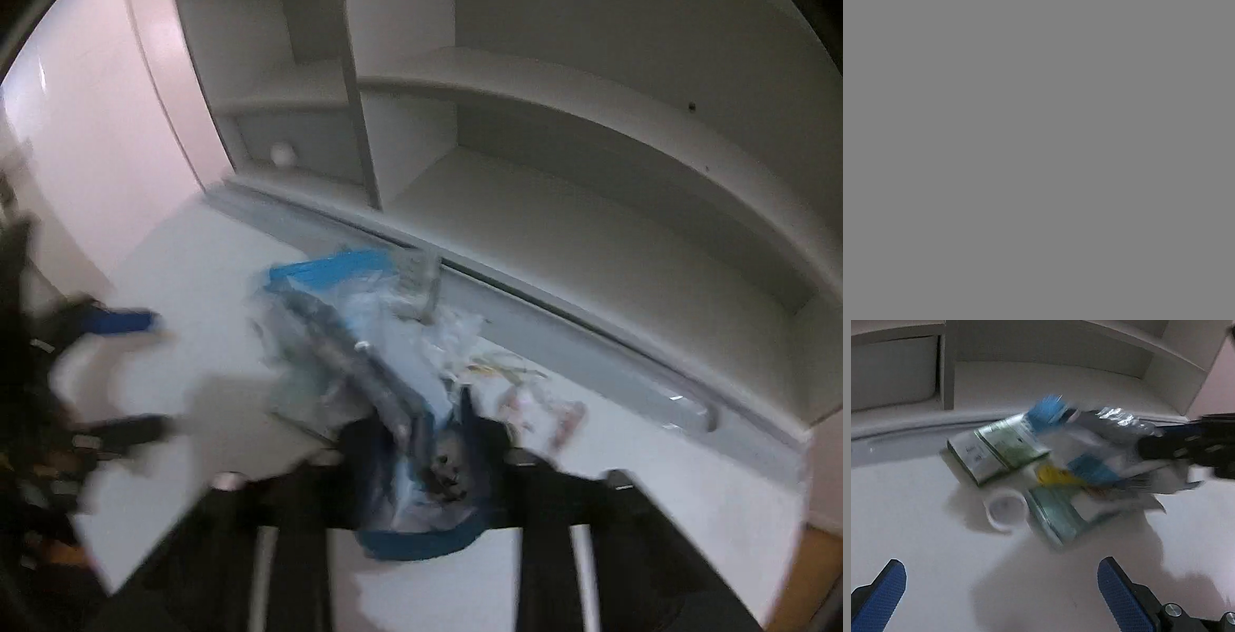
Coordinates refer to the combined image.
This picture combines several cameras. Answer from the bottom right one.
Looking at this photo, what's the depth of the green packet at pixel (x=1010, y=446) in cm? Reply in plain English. Close to 23.3 cm.
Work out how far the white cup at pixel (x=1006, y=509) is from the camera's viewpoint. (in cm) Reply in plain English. I'd say 19.6 cm.
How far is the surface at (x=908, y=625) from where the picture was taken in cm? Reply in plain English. Maybe 11.4 cm.
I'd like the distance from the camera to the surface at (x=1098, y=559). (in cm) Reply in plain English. Roughly 19.0 cm.
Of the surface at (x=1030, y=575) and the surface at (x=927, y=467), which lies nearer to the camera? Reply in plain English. Looks like the surface at (x=1030, y=575).
